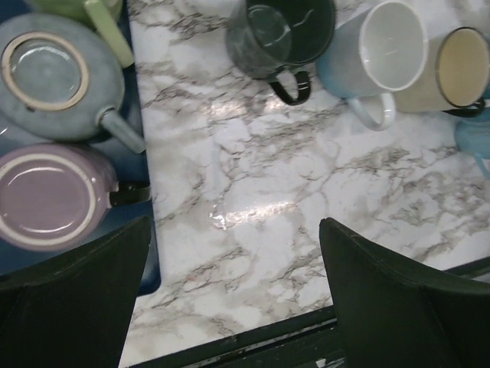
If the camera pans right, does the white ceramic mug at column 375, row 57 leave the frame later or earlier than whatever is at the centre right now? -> later
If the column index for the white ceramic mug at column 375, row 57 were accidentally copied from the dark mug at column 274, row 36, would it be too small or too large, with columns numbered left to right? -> too small
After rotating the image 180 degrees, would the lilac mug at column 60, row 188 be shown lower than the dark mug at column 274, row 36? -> no
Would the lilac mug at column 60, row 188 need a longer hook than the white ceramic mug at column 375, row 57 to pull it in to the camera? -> no
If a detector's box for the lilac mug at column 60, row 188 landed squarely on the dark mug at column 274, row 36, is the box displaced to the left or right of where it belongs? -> right
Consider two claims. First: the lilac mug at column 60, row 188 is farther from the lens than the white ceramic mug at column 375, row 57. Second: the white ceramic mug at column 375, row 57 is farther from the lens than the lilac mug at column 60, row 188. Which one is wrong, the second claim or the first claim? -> the first claim
